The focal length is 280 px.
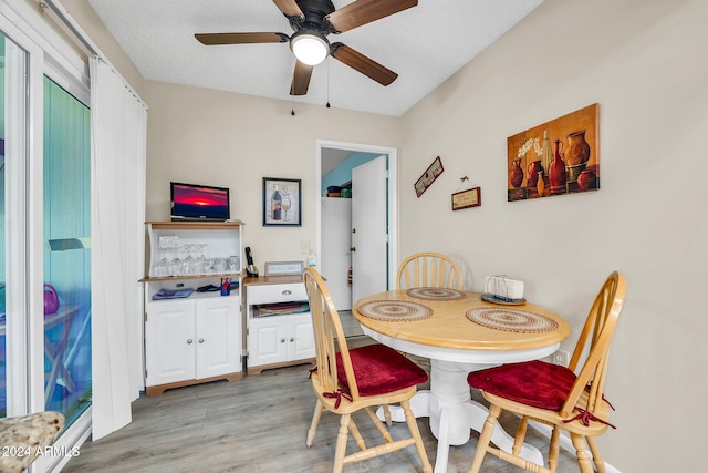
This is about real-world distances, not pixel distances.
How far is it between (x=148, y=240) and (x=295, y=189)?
1334mm

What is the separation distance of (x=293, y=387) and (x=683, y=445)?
2080 mm

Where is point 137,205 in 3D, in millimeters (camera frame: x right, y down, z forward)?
(-1620, -232, 2115)

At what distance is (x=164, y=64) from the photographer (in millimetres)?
2221

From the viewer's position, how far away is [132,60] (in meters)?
2.16

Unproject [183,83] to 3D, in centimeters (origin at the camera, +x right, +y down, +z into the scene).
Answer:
(-151, -135, 250)

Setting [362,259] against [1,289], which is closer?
[1,289]

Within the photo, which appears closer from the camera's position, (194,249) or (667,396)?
(667,396)

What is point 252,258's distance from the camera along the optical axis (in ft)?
8.88

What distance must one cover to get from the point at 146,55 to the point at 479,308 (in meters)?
2.89

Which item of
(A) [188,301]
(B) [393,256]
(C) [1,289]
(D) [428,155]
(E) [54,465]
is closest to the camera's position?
(C) [1,289]

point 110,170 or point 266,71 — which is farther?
point 266,71

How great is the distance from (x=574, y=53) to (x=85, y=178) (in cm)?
287

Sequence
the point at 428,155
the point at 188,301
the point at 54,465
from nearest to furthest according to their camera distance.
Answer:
the point at 54,465 < the point at 188,301 < the point at 428,155

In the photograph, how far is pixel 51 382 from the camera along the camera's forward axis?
4.69 ft

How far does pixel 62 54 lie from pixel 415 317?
2.19 metres

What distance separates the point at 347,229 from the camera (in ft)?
14.1

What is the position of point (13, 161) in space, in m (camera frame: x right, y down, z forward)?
(-1.45, -0.32, 1.21)

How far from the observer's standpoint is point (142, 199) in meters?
2.16

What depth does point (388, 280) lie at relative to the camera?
3.30 metres

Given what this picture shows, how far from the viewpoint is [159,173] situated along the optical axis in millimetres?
2443

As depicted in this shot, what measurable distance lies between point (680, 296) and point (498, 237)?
923 millimetres

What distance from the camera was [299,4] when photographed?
1.47 meters
